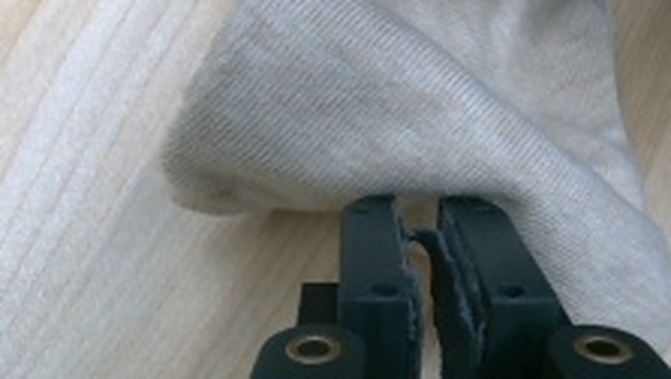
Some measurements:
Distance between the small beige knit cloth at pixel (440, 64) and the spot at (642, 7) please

~10.1cm

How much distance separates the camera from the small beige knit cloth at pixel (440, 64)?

~8.9cm

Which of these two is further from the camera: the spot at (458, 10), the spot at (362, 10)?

the spot at (458, 10)

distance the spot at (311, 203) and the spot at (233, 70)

~2.3cm

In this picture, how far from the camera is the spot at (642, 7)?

~16.3cm

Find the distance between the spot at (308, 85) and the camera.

~8.8cm

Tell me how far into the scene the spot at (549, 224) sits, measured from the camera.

~9.2cm

